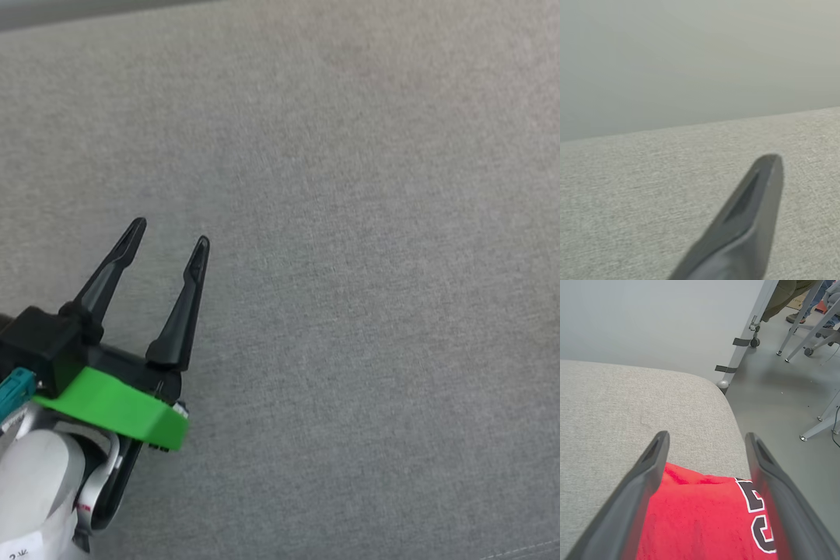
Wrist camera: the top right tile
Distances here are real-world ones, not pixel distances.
range the spot at (608, 149) to the spot at (671, 115): 26.0 cm.
depth of the spot at (645, 269): 23.0 cm.
Euclidean distance the spot at (794, 119) to the spot at (807, 226): 15.7 cm.
less depth (the spot at (807, 226) vs the spot at (608, 149)): The spot at (807, 226).
lens-to-spot at (806, 17) distance: 54.2 cm.
